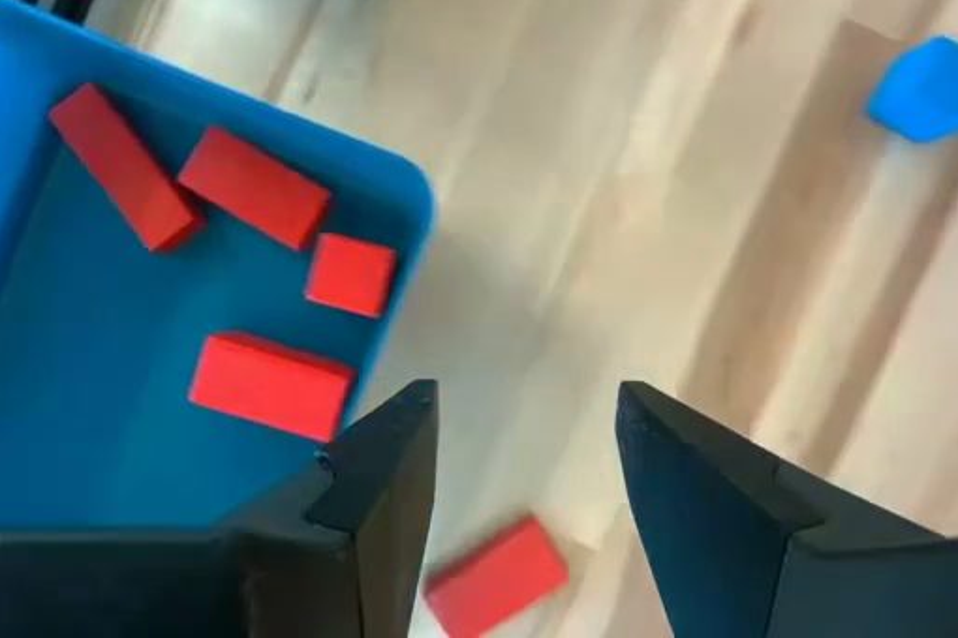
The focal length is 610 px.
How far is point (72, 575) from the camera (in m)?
0.04
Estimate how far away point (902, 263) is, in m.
0.28
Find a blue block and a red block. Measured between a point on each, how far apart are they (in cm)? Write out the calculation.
Blue block: at (936, 87), depth ≈ 25.3 cm
Red block: at (164, 218), depth ≈ 25.8 cm
Difference across the image ≈ 33.1 cm
Depth difference = 25.8 − 25.3 = 0.5 cm
Distance = √(difference across the image² + depth difference²) = √(33.1² + 0.5²) = 33.1 cm
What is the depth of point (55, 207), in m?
0.27
